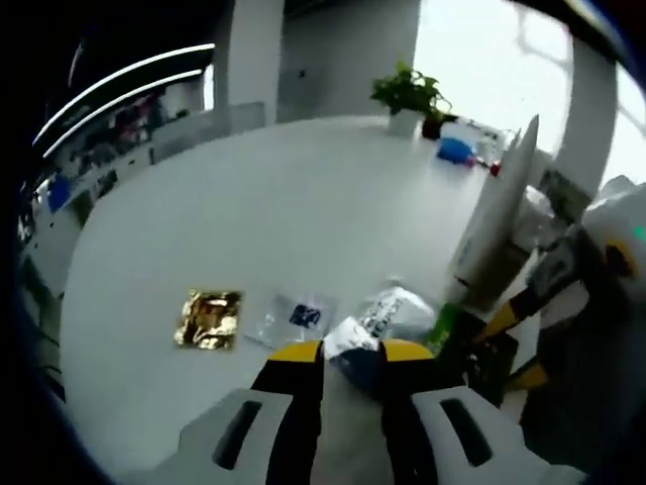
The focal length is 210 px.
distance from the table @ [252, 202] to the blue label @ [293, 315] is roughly 22 centimetres
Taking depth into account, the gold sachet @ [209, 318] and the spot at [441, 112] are 110 centimetres apart.
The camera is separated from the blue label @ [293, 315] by 17 centimetres.
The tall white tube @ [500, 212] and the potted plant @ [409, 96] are 90 centimetres apart.
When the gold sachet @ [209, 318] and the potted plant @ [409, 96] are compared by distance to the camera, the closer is the gold sachet.
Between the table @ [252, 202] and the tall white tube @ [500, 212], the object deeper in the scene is the table.
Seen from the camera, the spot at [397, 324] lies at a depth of 17 centimetres.
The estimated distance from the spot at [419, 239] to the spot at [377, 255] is 7 centimetres.
